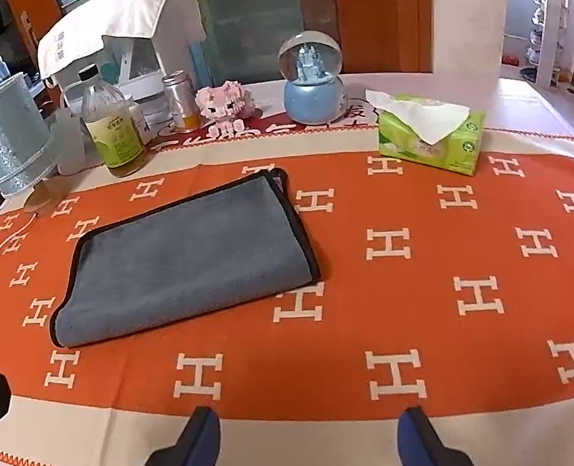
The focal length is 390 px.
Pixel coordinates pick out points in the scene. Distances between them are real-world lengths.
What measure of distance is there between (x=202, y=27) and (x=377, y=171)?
0.553 m

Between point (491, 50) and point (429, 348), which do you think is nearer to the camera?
point (429, 348)

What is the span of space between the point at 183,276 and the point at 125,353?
0.335 feet

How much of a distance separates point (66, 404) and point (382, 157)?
496 mm

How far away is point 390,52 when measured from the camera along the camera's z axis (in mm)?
750

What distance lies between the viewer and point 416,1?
2.137 feet

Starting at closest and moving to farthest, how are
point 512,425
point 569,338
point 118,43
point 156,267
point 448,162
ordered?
1. point 512,425
2. point 569,338
3. point 156,267
4. point 448,162
5. point 118,43

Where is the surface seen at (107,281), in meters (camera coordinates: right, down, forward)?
(-0.214, 0.049, 0.420)

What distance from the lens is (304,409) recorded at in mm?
286

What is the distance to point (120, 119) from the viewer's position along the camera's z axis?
554mm

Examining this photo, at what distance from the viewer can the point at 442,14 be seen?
0.661m

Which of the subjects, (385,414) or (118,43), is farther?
(118,43)

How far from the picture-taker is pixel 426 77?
73.3 centimetres

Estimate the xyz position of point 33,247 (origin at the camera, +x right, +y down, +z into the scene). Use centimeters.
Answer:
(-41.7, 0.1, 53.7)

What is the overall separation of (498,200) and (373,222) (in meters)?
0.166

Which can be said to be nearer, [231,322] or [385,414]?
[385,414]

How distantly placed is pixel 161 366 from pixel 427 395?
0.801 feet

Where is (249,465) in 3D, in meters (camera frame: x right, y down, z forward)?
(-0.032, 0.178, 0.259)

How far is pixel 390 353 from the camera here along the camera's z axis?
309 mm

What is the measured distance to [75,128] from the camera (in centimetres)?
64.8

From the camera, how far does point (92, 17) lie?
1.895ft

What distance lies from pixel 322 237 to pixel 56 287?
0.359m

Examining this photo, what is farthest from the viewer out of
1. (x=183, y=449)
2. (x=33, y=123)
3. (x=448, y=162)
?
(x=33, y=123)
